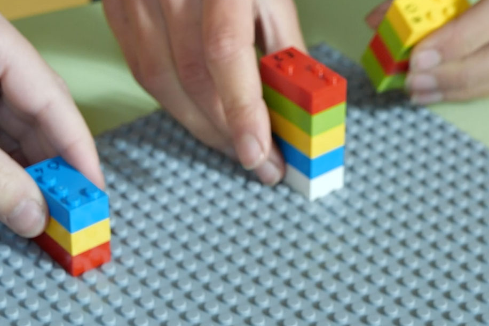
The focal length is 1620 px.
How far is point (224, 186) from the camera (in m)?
0.606
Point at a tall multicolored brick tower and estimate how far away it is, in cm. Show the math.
Location: (307, 119)
Endpoints: (290, 47), (323, 195)
Size in the image = sqrt((323 - 290)**2 + (195 - 47)**2) = 152 px
Physical size ~ 5.5 cm
Depth = focal length * physical size / size in the image = 1620 * 5.5 / 152 = 58.6 cm
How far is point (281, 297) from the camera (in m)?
0.549
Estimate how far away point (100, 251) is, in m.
0.561
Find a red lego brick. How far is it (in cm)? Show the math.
Location: (304, 79)
Endpoints: (262, 60), (345, 100)
Size in the image = sqrt((345 - 262)**2 + (100 - 60)**2) = 92 px
Physical size ~ 3.4 cm
Depth = focal length * physical size / size in the image = 1620 * 3.4 / 92 = 59.9 cm
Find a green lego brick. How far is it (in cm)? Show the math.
Location: (302, 115)
Endpoints: (263, 98), (340, 124)
Size in the image = sqrt((340 - 263)**2 + (124 - 98)**2) = 81 px
Physical size ~ 3.0 cm
Depth = focal length * physical size / size in the image = 1620 * 3.0 / 81 = 60.0 cm
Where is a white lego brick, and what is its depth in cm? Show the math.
Location: (314, 184)
Endpoints: (283, 181), (342, 183)
Size in the image = sqrt((342 - 283)**2 + (183 - 181)**2) = 59 px
Physical size ~ 2.2 cm
Depth = focal length * physical size / size in the image = 1620 * 2.2 / 59 = 60.4 cm
